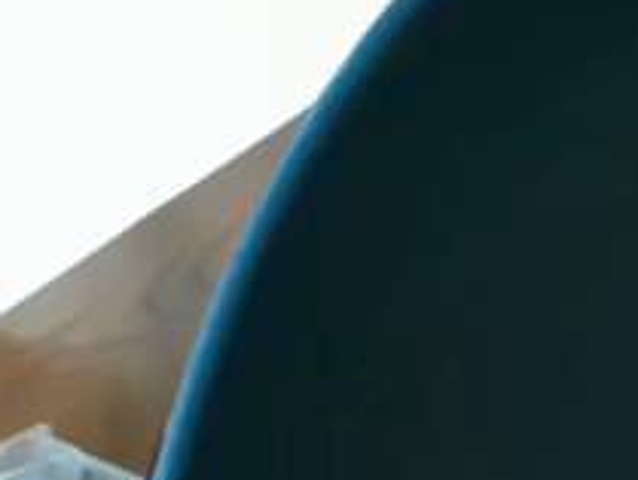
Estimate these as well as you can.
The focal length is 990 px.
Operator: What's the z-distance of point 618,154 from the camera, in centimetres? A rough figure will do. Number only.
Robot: 14
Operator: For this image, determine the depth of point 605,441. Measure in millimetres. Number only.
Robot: 143
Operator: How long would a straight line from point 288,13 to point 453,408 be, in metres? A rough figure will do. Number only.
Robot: 0.57
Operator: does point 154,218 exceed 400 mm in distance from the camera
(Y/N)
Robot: Y
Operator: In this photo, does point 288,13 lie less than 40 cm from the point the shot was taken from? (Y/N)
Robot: N
